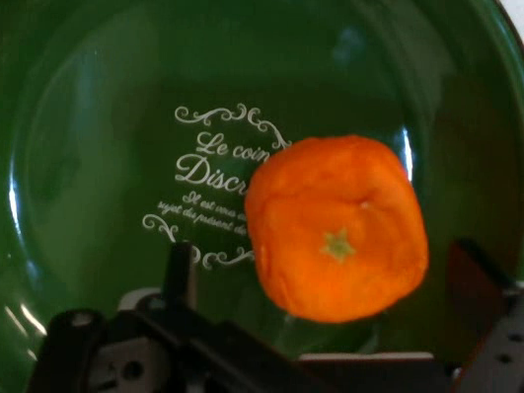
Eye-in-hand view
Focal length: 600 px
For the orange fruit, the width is 0.054 m.
